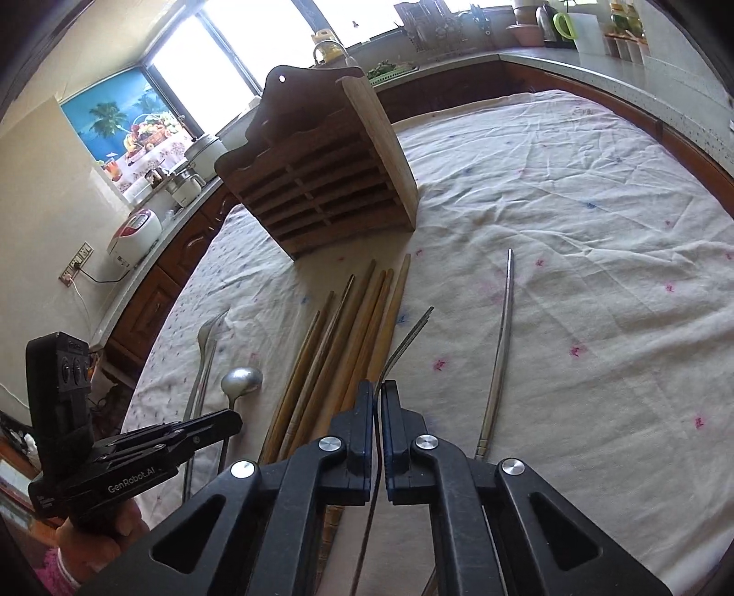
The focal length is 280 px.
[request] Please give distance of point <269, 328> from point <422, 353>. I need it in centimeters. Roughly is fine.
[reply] 14
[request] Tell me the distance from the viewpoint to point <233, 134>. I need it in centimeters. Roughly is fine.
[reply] 159
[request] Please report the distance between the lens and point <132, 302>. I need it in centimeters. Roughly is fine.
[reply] 77
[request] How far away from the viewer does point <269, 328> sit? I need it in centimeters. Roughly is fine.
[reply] 24
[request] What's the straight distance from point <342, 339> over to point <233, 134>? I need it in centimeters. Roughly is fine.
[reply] 219
